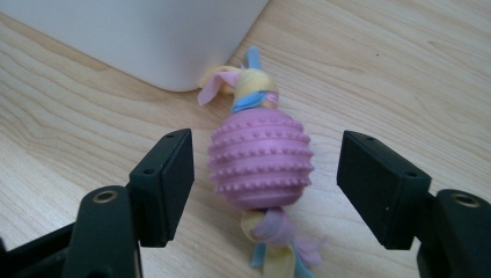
The estimated width of the pink ball is 50 mm.
